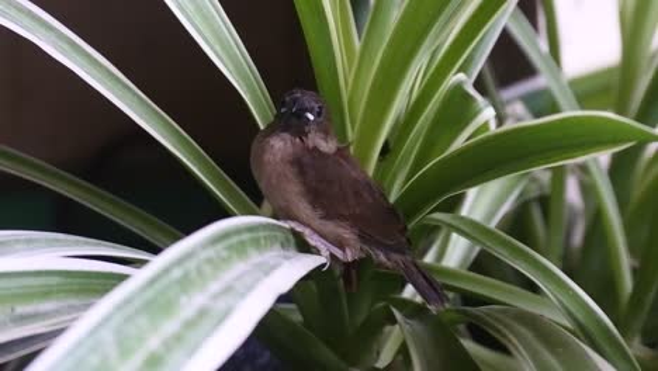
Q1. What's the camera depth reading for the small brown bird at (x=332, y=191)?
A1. ~42.3 centimetres

